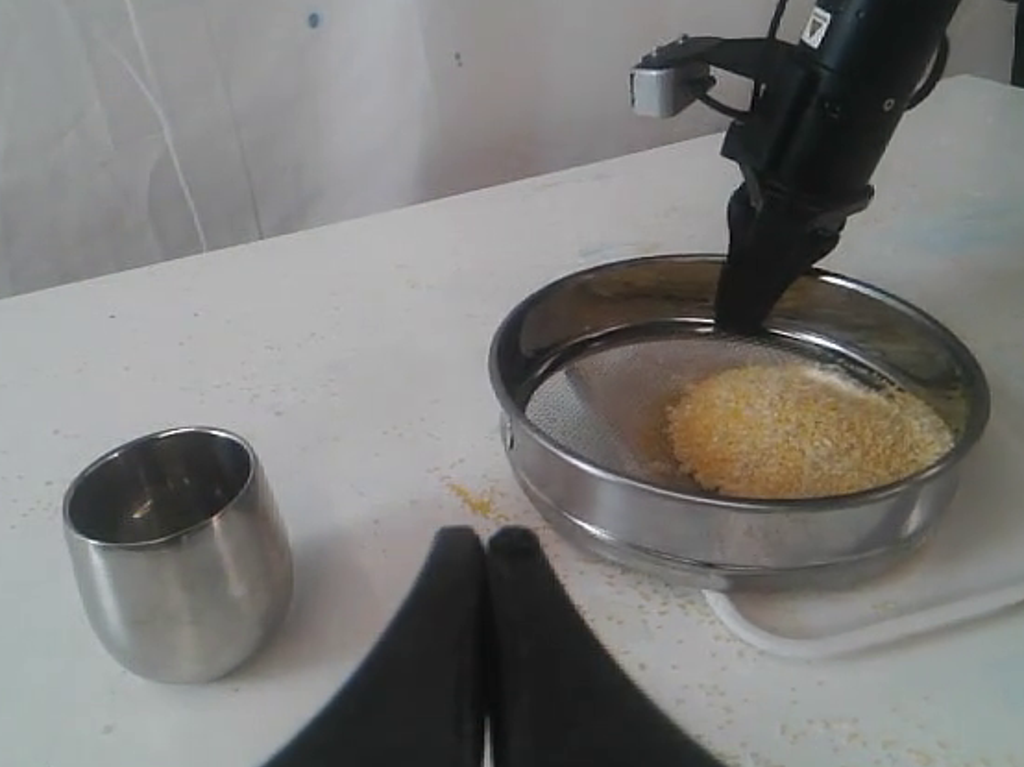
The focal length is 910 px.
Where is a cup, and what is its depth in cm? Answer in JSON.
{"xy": [176, 549], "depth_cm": 30.6}
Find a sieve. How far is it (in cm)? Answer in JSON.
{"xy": [716, 511], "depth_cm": 33.7}
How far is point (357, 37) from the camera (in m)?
0.744
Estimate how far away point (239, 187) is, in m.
0.772
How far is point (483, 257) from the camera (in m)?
0.650
